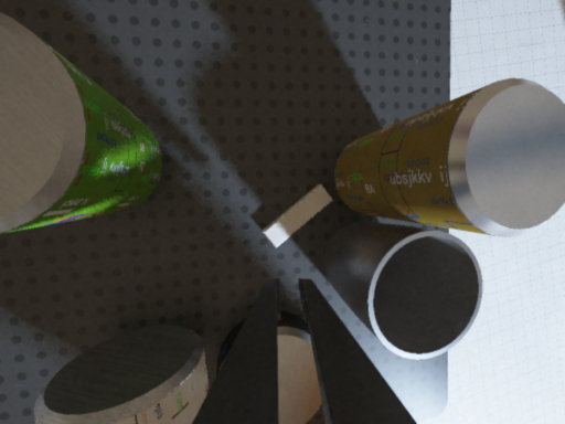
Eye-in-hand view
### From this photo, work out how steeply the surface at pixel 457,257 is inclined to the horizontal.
89 degrees

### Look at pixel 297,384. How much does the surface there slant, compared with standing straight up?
90 degrees

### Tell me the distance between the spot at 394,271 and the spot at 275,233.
11.2 centimetres

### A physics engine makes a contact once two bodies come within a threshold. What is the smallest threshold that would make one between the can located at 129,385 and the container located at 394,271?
9.9 centimetres

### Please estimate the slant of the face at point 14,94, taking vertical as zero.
90 degrees

